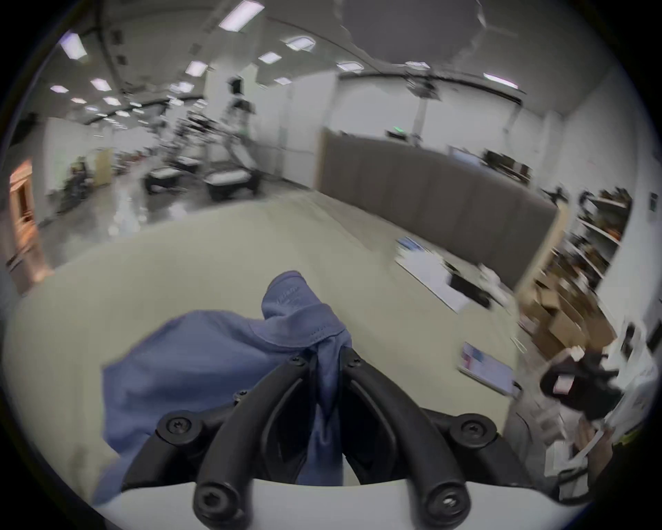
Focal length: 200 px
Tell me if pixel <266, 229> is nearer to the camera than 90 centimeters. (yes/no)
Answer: Yes.
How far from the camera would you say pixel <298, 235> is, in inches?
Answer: It's 23.6 inches away.
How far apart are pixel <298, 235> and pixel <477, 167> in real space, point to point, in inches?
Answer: Just about 25.5 inches.
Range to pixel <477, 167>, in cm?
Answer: It's 48.5 centimeters away.
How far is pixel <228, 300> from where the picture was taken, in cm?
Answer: It's 34.6 centimeters away.
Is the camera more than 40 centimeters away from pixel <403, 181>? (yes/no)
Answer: Yes.
